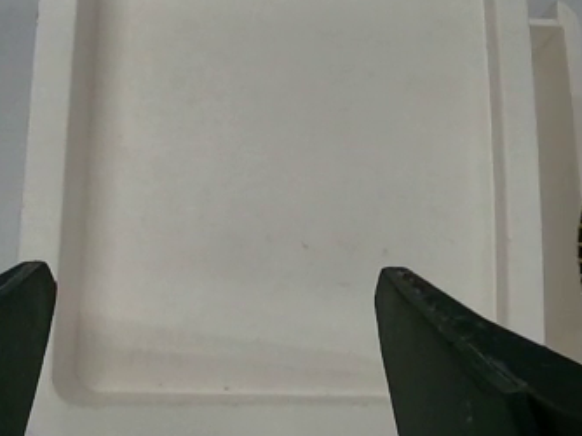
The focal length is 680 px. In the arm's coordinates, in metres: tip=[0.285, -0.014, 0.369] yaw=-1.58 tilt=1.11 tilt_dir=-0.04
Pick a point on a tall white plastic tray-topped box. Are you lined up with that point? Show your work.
Tall white plastic tray-topped box: at (283, 110)
Spot straight below the gripper: (207, 313)
Gap right in the image ≈ 0.029 m
Gap up in the image ≈ 0.081 m
Image right, in the arm's axes = (cos(yaw), sin(yaw)) = (cos(-1.58), sin(-1.58)) = (-0.009, -1.000)
Image up, in the arm's axes = (-sin(yaw), cos(yaw)) = (1.000, -0.009)
Move = gap right * image right + gap up * image up = 0.029 * (-0.009, -1.000) + 0.081 * (1.000, -0.009) = (0.081, -0.030) m
New position = tip + move = (0.285, -0.014) + (0.081, -0.030) = (0.366, -0.044) m
Distance to move = sqrt(0.081^2 + (-0.030)^2) = 0.086 m
Lined up (within 0.02 m)? 0.086 >= 0.02, so no
